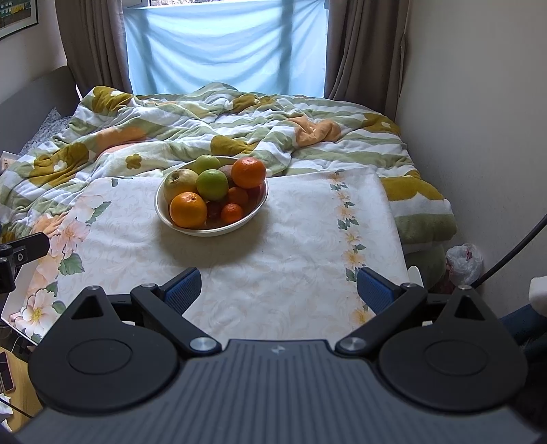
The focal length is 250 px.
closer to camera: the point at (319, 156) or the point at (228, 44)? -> point at (319, 156)
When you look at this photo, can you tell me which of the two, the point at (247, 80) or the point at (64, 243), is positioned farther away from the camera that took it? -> point at (247, 80)
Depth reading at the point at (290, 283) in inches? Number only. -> 13.4
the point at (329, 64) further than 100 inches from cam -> no
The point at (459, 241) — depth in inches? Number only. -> 30.0
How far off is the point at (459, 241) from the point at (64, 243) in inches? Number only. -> 45.5
